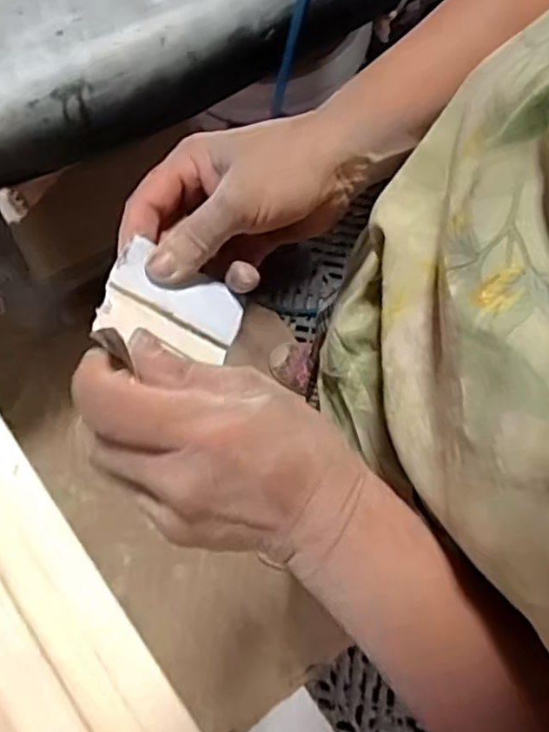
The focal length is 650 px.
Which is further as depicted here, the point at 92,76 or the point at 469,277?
the point at 92,76

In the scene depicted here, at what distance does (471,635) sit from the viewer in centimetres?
26.9

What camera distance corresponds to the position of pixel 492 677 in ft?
0.868

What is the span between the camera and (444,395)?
10.36 inches

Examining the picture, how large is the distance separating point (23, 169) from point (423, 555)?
0.521 m

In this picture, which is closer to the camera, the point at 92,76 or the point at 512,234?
the point at 512,234

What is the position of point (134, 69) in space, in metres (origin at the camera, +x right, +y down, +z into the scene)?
(-0.135, -0.286, 0.574)

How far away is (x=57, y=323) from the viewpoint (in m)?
1.088

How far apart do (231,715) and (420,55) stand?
41.30 inches

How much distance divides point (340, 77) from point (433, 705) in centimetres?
75.0

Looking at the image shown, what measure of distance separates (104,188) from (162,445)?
847 millimetres

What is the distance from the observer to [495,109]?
24.1cm

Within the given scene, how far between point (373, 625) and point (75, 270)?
2.988 feet

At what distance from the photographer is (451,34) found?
0.299 m

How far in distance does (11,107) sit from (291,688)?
3.176 ft

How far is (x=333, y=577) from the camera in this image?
28.1 centimetres

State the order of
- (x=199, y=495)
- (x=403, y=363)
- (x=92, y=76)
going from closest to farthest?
(x=199, y=495), (x=403, y=363), (x=92, y=76)

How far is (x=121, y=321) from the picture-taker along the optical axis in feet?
0.970

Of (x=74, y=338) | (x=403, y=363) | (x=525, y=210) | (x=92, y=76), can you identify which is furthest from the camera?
(x=74, y=338)

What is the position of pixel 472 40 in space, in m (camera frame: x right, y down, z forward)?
(0.096, -0.159, 0.294)

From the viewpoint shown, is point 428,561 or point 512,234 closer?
point 512,234

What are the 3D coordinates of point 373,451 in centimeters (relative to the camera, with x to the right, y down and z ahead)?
(5.2, 4.1, 35.9)

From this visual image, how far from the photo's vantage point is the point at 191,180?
0.306 meters
